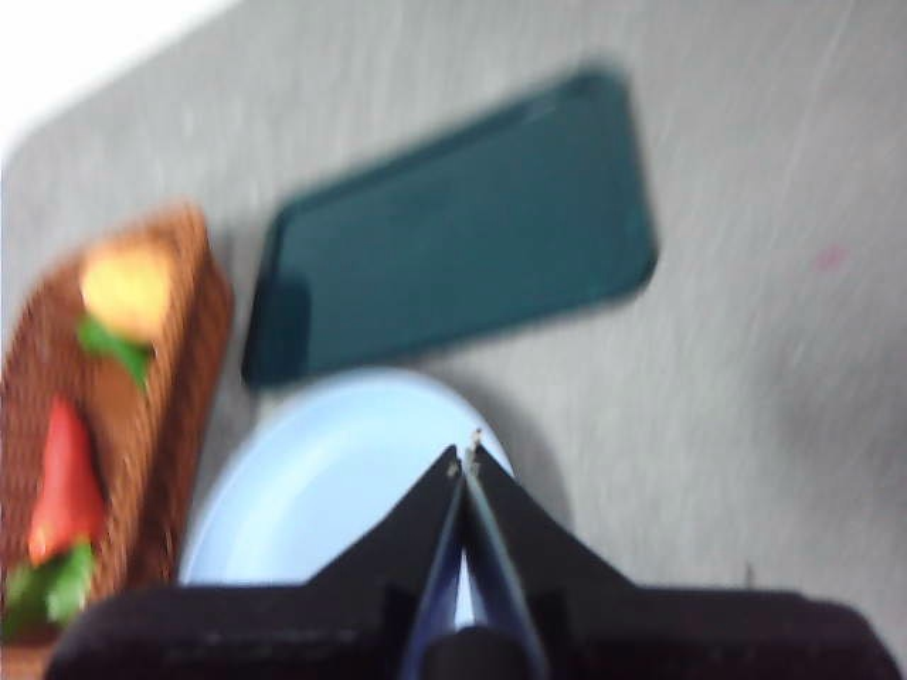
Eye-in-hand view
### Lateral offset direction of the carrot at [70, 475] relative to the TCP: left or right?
I'd say left.

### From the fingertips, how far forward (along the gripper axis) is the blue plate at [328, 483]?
Looks like 19.0 cm.

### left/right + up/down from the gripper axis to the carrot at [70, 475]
Move 26.4 cm left and 16.8 cm down.

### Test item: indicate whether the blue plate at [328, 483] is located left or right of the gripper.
Left, judging by the image.

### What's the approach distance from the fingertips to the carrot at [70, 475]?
The carrot at [70, 475]: 26.3 cm.

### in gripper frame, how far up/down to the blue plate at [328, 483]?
The gripper should go 12.6 cm down.

